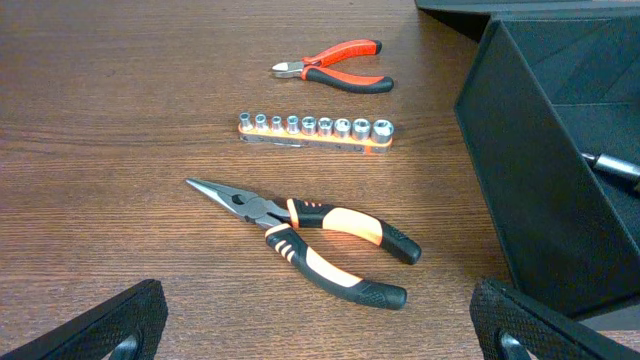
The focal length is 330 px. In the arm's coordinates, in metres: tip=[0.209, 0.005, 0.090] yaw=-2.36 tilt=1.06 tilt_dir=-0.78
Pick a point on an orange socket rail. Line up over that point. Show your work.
Orange socket rail: at (315, 130)
Going straight down, the gripper lands at: (321, 346)
Gap right in the image ~ -0.005 m
Gap up in the image ~ 0.150 m
Image right, in the arm's axes = (cos(yaw), sin(yaw)) = (cos(-2.36), sin(-2.36)) = (-0.710, -0.704)
Image up, in the arm's axes = (-sin(yaw), cos(yaw)) = (0.704, -0.710)
Move = gap right * image right + gap up * image up = -0.005 * (-0.710, -0.704) + 0.150 * (0.704, -0.710) = (0.109, -0.103) m
New position = tip + move = (0.209, 0.005) + (0.109, -0.103) = (0.318, -0.098) m
Distance to move = sqrt(0.109**2 + (-0.103)**2) = 0.150 m
Lined up to begin with (within 0.02 m)? 0.150 >= 0.02, so no
